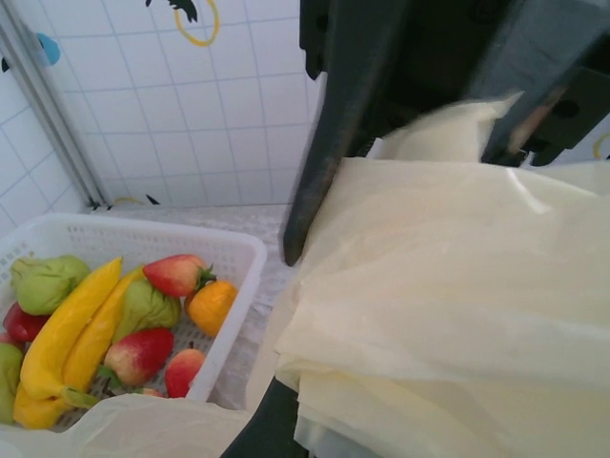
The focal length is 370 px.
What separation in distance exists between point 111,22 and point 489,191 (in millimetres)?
673

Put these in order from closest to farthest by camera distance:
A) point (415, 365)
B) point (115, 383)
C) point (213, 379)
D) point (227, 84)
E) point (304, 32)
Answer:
point (415, 365) < point (304, 32) < point (213, 379) < point (115, 383) < point (227, 84)

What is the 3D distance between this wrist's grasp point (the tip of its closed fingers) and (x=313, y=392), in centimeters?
3.1

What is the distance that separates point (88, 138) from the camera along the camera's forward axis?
27.28 inches

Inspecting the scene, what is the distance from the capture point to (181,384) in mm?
353

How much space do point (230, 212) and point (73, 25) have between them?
375 mm

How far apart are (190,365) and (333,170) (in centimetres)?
33.9

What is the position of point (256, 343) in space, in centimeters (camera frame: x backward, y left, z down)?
(-45.0, 5.7, 13.5)

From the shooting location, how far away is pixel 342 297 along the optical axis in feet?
0.240

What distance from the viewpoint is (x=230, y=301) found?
0.426 metres

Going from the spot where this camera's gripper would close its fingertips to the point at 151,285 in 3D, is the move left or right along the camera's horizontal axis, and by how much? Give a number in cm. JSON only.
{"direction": "left", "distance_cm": 18.2}

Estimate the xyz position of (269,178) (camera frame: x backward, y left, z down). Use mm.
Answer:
(-733, 68, -101)

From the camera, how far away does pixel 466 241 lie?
6.8 cm

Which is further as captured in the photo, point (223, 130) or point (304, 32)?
point (223, 130)

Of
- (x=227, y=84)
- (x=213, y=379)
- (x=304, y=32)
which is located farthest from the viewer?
(x=227, y=84)

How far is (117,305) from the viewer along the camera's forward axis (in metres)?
0.443

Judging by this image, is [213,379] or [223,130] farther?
[223,130]

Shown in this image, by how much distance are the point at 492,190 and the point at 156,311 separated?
42.7cm

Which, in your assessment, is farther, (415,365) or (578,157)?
(578,157)

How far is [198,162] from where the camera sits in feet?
2.353

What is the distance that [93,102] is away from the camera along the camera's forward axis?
25.54 inches

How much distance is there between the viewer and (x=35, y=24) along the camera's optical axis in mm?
572

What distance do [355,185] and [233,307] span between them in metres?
0.297

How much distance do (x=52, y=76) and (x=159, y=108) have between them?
17.8cm

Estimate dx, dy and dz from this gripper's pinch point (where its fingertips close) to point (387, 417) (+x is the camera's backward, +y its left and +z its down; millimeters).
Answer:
(37, -12, -3)

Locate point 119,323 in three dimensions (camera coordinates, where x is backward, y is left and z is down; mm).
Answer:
(-438, 218, 110)

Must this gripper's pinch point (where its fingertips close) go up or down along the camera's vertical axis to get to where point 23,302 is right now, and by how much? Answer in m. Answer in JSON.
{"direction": "down", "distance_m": 0.047}
